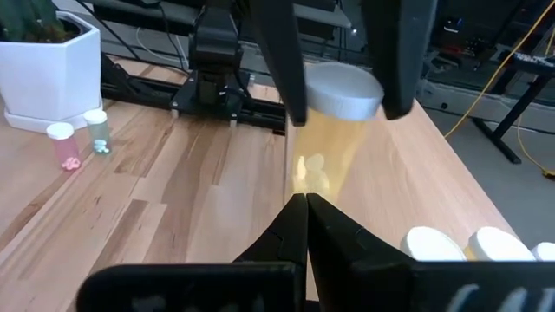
Of the white cap at (427, 243) and the pink bottle at (61, 131), the more distant from the viewpoint is the pink bottle.
The span of the pink bottle at (61, 131) along its longest direction is 6.4 cm.
In this image, the depth of the yellowish bottle at (355, 105) is roughly 10.2 cm.
